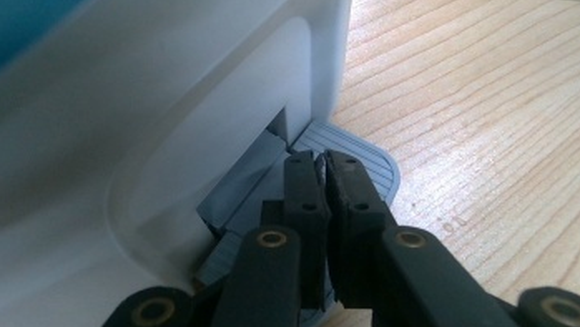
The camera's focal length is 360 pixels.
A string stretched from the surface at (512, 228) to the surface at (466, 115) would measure 2 inches.
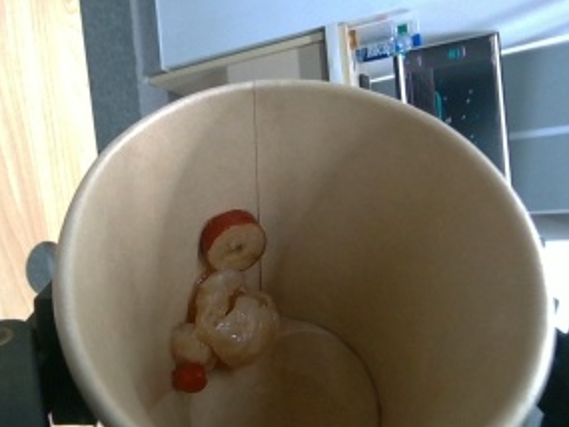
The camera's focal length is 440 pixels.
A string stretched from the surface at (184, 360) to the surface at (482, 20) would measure 67 inches.
